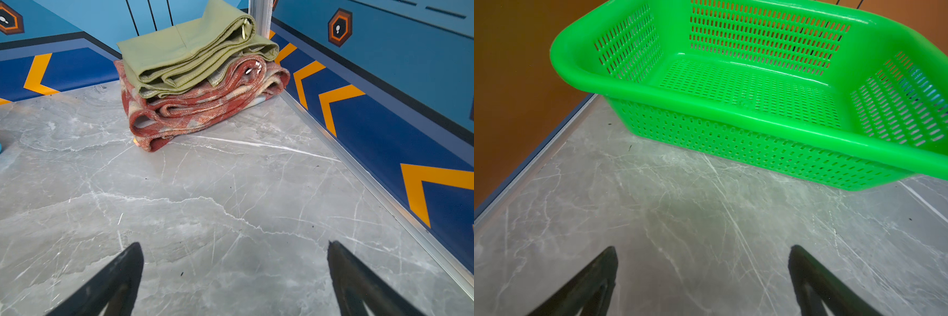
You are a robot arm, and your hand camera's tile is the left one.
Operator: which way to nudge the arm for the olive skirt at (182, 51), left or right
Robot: left
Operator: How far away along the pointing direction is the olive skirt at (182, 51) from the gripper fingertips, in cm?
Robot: approx. 21.5 cm
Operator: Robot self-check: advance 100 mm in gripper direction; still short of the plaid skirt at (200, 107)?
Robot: yes
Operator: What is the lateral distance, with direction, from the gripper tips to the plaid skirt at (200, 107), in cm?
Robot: 4.6 cm to the left
